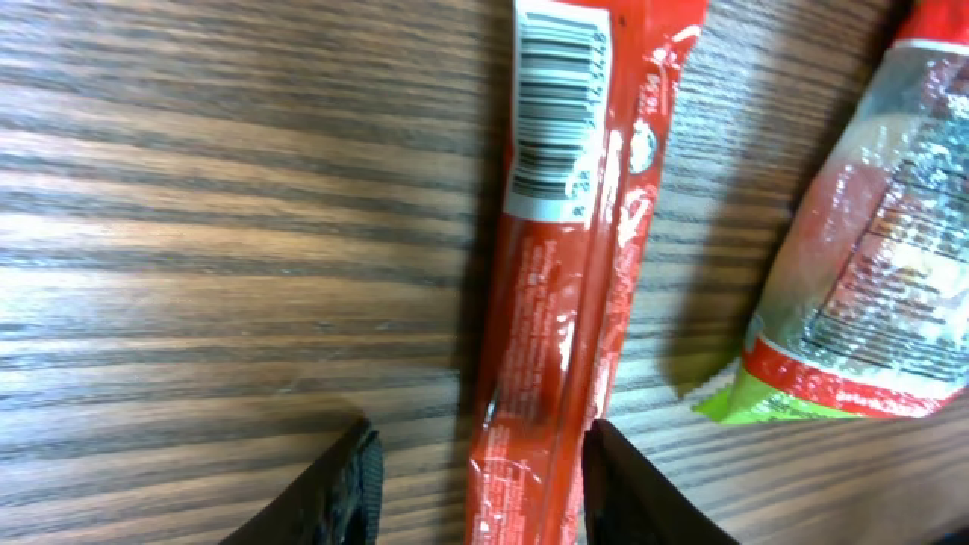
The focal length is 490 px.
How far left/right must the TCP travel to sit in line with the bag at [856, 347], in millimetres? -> Maybe 83 millimetres to the right.
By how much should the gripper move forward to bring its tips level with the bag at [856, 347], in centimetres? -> Approx. 1.9 centimetres.
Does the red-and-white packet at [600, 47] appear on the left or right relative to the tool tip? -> Right.
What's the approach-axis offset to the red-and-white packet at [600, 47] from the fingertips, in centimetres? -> Estimated 1.0 centimetres.
